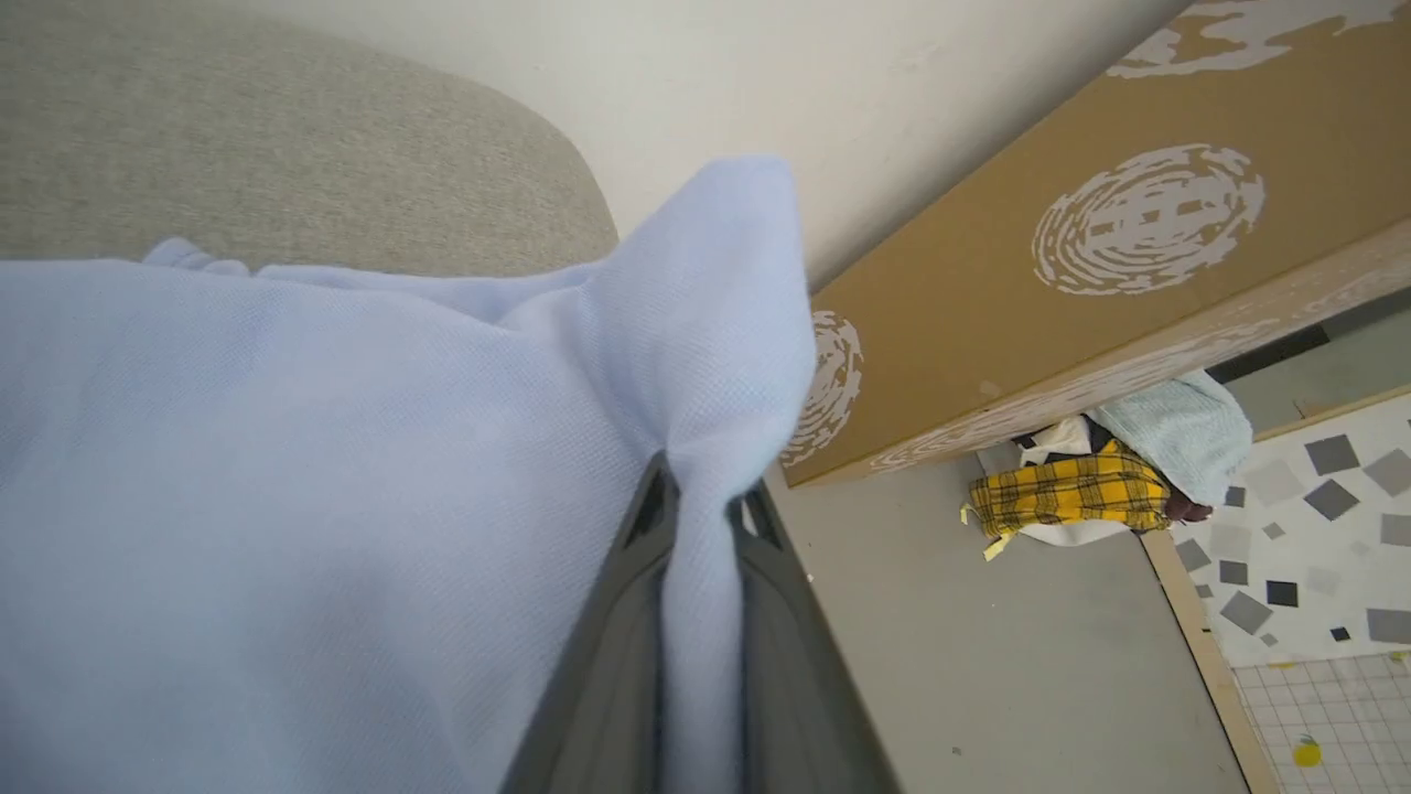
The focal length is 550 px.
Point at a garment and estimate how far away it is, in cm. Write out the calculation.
Position in the image: (1177, 420)
Endpoints: (1150, 464), (1217, 383)
Apparent size = √((1217 − 1150)² + (464 − 383)²) = 105 px
Physical size ≈ 15.6 cm
Depth = focal length × physical size ÷ apparent size = 550 × 15.6 ÷ 105 = 81.7 cm
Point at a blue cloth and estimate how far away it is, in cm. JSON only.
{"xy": [321, 378], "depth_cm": 13.1}
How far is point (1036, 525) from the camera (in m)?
0.943
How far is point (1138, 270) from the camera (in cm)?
44.5
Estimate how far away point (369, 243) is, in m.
0.231
